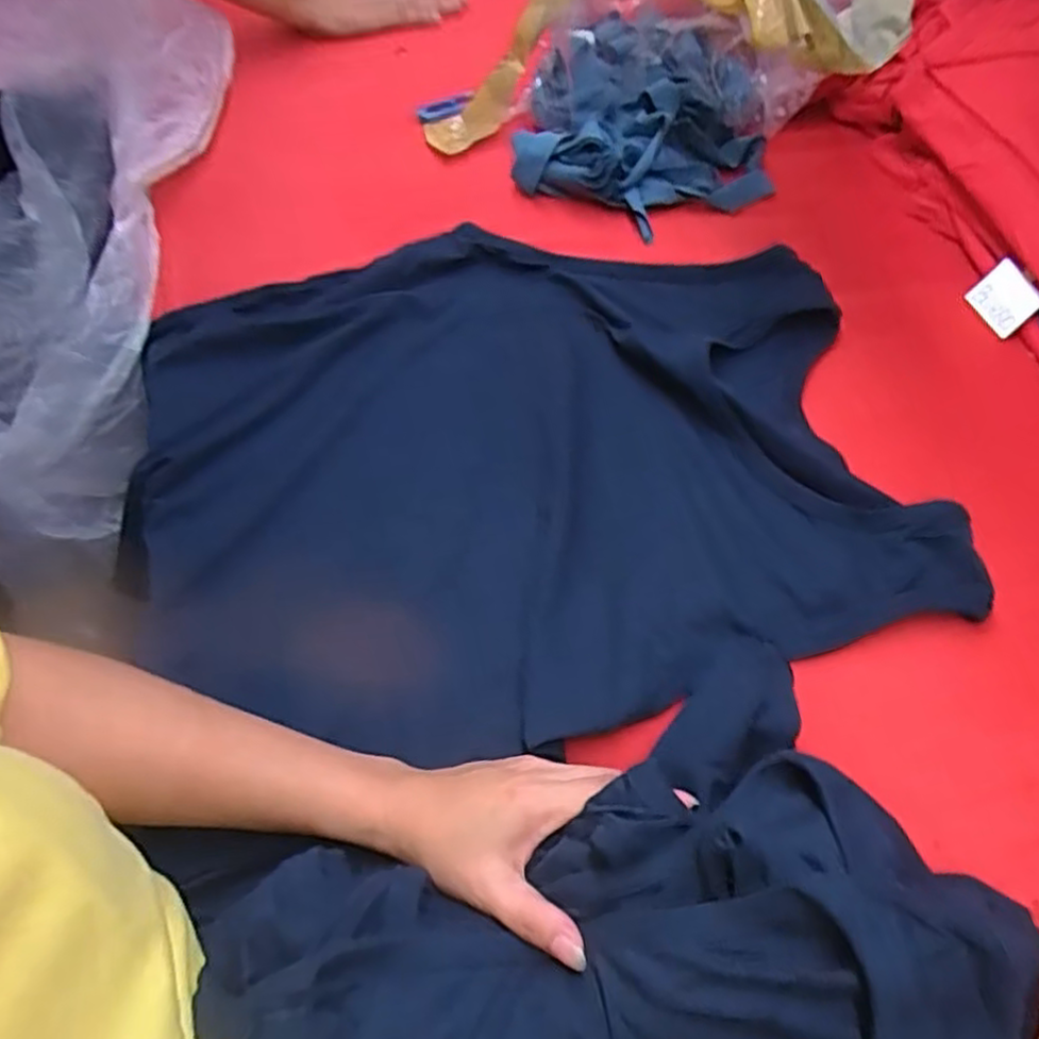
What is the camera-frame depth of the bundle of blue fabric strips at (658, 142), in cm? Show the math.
Opposite edges: (512, 137), (764, 137)
Real size across the line of sight ≈ 22.8 cm
Size in the image = 764 - 512 = 252 px
Focal length ≈ 750 px
Depth = focal length * real size / size in the image = 750 * 22.8 / 252 = 67.9 cm
